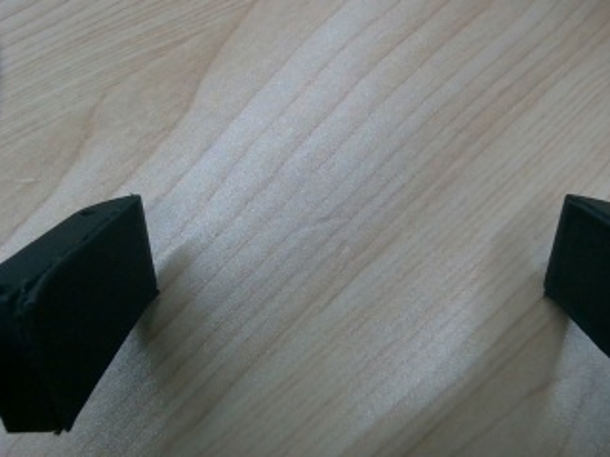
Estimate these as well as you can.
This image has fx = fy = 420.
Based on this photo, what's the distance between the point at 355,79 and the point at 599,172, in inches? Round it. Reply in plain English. The segment joining the point at 355,79 and the point at 599,172 has a length of 3 inches.
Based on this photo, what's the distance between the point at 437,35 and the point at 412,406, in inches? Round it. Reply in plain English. The segment joining the point at 437,35 and the point at 412,406 has a length of 4 inches.
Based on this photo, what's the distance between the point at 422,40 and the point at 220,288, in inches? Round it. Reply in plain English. The segment joining the point at 422,40 and the point at 220,288 has a length of 4 inches.
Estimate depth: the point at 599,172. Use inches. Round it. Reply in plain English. The range from the camera to the point at 599,172 is 4 inches.
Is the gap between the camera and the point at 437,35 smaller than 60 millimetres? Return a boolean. False
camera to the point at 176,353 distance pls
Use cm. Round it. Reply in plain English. The point at 176,353 appears at a camera distance of 9 centimetres.
